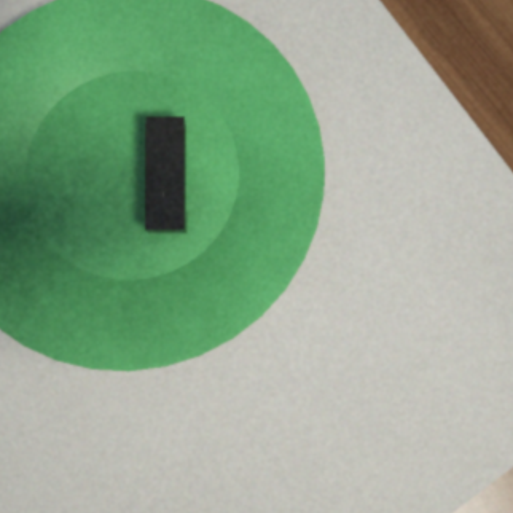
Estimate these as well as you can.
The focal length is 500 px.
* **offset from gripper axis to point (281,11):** right 32 mm; up 70 mm
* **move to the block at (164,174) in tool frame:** left 27 mm; up 0 mm; forward 158 mm
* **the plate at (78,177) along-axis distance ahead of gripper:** 172 mm
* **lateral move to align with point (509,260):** right 141 mm
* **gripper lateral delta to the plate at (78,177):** left 71 mm
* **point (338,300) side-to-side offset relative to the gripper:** right 56 mm
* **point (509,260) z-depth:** 247 mm
